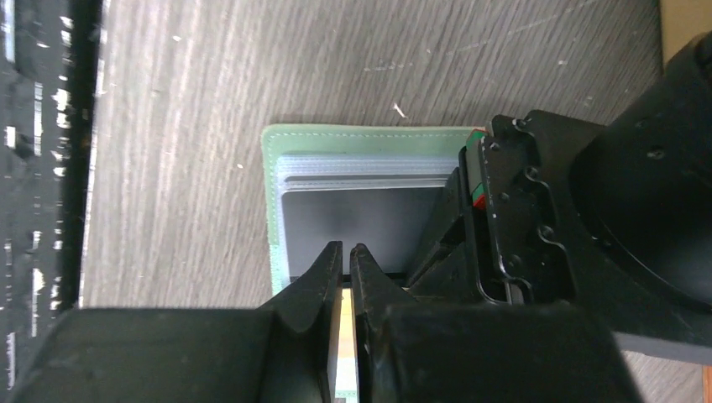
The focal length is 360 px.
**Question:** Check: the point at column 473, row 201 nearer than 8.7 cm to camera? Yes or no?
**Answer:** No

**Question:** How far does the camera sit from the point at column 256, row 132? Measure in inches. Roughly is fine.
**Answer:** It's 6 in away.

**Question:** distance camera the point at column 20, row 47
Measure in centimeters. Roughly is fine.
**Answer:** 13 cm or so.

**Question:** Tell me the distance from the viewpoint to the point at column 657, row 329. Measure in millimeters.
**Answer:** I'd say 84 mm.

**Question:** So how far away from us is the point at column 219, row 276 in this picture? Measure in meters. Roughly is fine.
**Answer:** Close to 0.18 m.

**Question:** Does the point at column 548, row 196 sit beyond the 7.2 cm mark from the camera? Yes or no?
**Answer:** Yes

